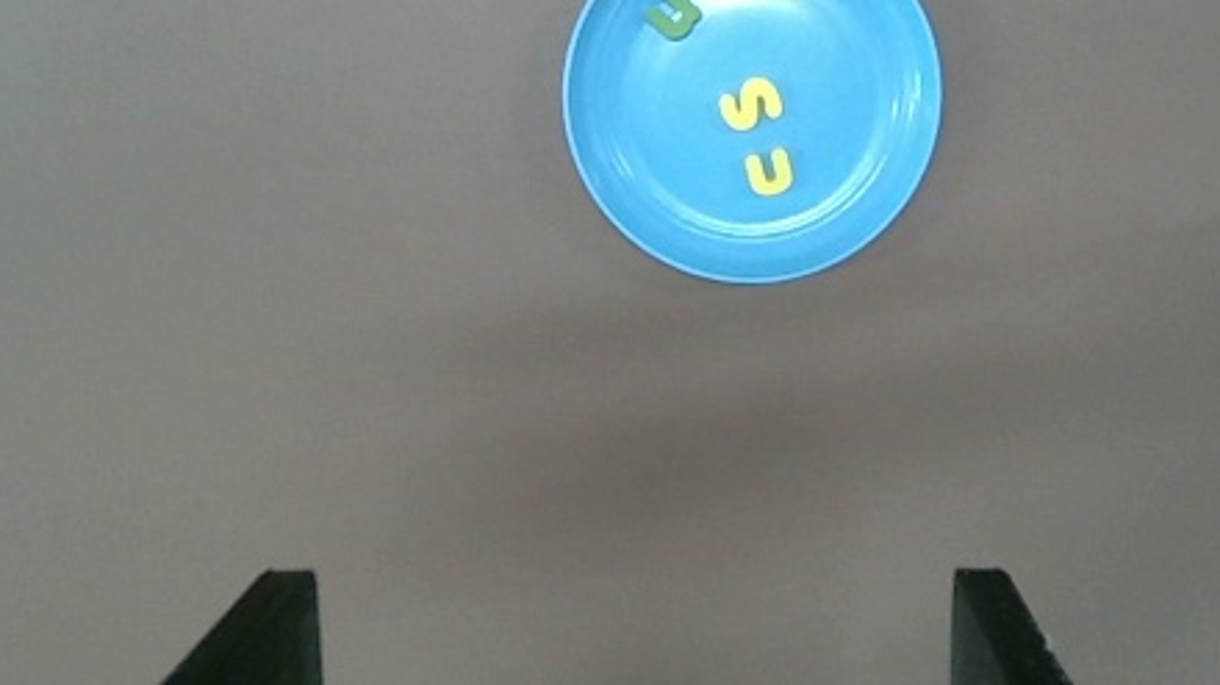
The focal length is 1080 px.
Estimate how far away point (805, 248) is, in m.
0.579
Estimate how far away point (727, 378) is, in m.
0.607
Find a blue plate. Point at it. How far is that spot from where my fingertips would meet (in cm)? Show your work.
Where the fingertips would meet: pixel (639, 593), depth ≈ 16.4 cm
Blue plate: pixel (750, 70), depth ≈ 57.7 cm
Forward = object depth − fingertip depth = 57.7 − 16.4 = 41.3 cm
Right of the fingertips ≈ 3.3 cm
Down from the fingertips ≈ -12.4 cm
Distance = √(forward² + right² + down²) = √(41.3² + 3.3² + (-12.4)²) = 43.2 cm
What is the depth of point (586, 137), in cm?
56.7
